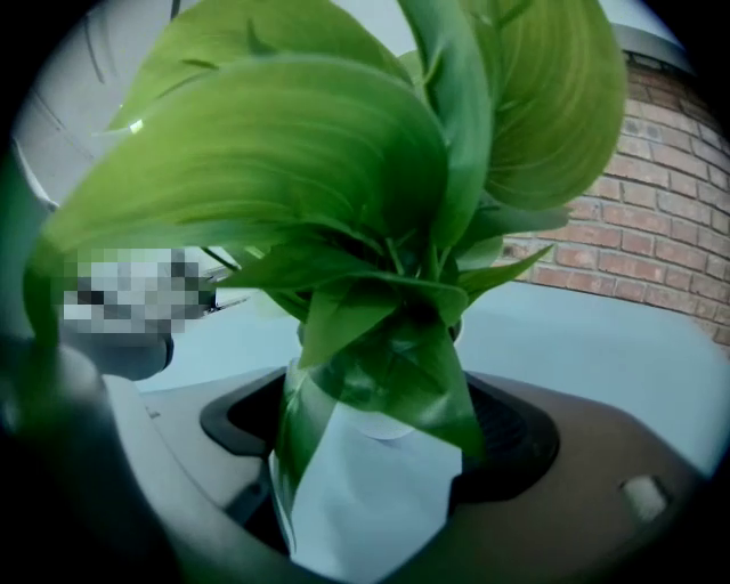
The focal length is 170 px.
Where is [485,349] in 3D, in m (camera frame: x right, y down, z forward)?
(0.149, 0.077, 0.187)

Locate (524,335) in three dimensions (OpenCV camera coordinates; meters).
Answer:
(0.223, 0.067, 0.191)

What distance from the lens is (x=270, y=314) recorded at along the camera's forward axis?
0.36 meters

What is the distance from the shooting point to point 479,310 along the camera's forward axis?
0.908ft

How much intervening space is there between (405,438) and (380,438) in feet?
0.07

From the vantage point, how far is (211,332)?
297 millimetres

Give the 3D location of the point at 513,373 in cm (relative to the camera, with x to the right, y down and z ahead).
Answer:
(15.8, 9.2, 14.2)

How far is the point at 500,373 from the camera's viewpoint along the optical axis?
0.486 feet

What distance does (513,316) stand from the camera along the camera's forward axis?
24.1 centimetres

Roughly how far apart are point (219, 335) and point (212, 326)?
0.08 m

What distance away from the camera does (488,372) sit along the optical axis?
0.504ft

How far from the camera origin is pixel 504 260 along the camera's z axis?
387mm

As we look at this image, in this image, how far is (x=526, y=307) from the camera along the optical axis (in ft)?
0.85

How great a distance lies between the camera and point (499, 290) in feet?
1.13
